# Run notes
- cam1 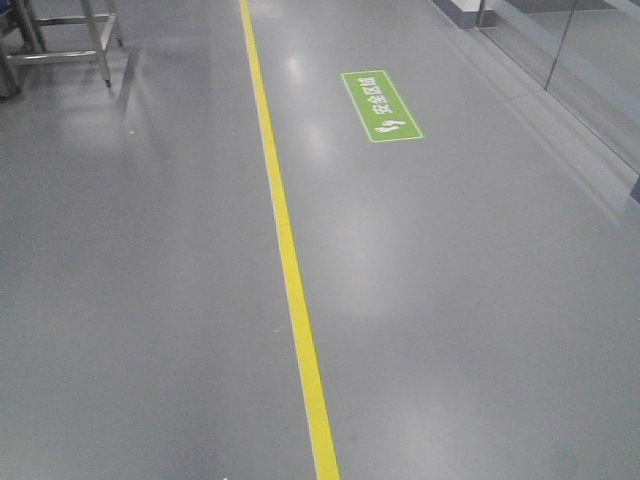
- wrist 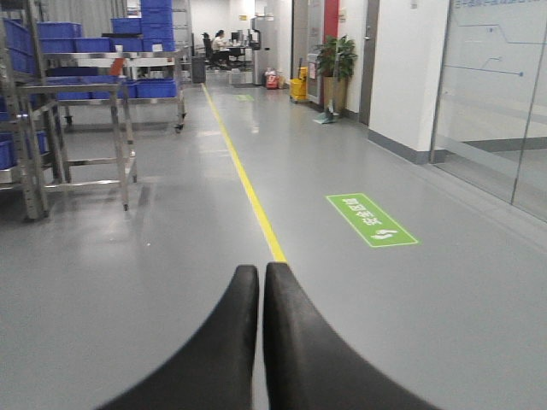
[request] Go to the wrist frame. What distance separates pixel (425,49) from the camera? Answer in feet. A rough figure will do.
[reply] 11 ft
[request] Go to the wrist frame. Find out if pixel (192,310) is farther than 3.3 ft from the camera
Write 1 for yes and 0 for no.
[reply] 1
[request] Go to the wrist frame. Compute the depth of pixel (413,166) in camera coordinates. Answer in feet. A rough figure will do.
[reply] 11 ft
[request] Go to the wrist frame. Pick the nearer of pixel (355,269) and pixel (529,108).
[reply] pixel (355,269)
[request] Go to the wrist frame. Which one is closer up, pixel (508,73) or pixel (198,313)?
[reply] pixel (198,313)
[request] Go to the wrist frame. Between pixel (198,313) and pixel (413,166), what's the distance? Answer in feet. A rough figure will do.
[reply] 8 ft
